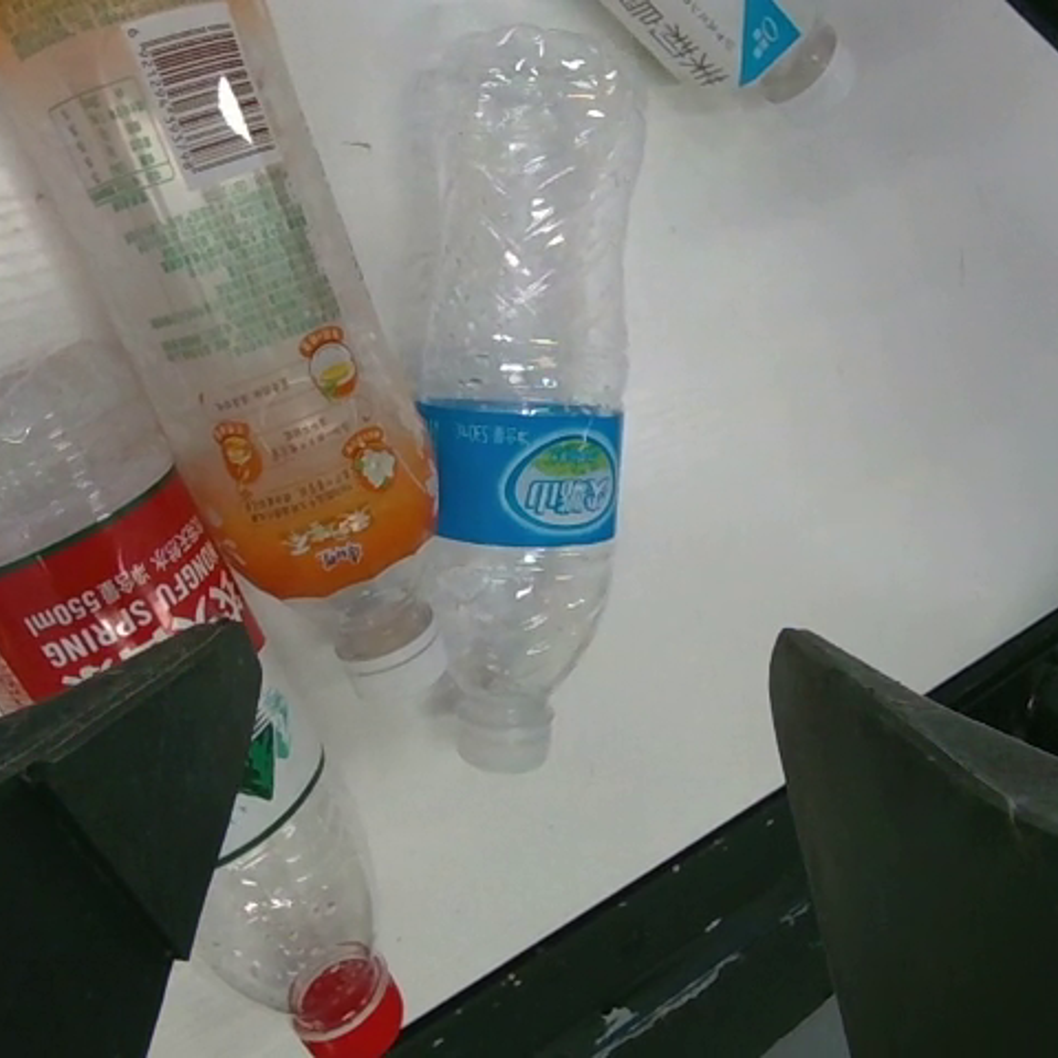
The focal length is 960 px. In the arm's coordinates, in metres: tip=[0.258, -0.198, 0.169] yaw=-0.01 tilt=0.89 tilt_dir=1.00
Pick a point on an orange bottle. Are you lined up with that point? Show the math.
Orange bottle: at (146, 89)
Spot straight below the gripper: (289, 543)
Offset right in the image ≈ -0.029 m
Offset up in the image ≈ 0.102 m
Image right, in the arm's axes = (cos(yaw), sin(yaw)) = (cos(-0.01), sin(-0.01)) = (1.000, -0.010)
Image up, in the arm's axes = (-sin(yaw), cos(yaw)) = (0.010, 1.000)
Move = offset right * image right + offset up * image up = -0.029 * (1.000, -0.010) + 0.102 * (0.010, 1.000) = (-0.028, 0.102) m
New position = tip + move = (0.258, -0.198) + (-0.028, 0.102) = (0.230, -0.096) m
Length of the move = sqrt((-0.028)^2 + 0.102^2) = 0.106 m
Lined up (within 0.02 m)? 0.106 >= 0.02, so no
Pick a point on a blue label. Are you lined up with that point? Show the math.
Blue label: at (523, 457)
Spot straight below the gripper: (289, 543)
Offset right in the image ≈ 0.070 m
Offset up in the image ≈ 0.019 m
Image right, in the arm's axes = (cos(yaw), sin(yaw)) = (cos(-0.01), sin(-0.01)) = (1.000, -0.010)
Image up, in the arm's axes = (-sin(yaw), cos(yaw)) = (0.010, 1.000)
Move = offset right * image right + offset up * image up = 0.070 * (1.000, -0.010) + 0.019 * (0.010, 1.000) = (0.070, 0.018) m
New position = tip + move = (0.258, -0.198) + (0.070, 0.018) = (0.328, -0.180) m
Length of the move = sqrt(0.070^2 + 0.018^2) = 0.072 m
Lined up (within 0.02 m)? 0.072 >= 0.02, so no
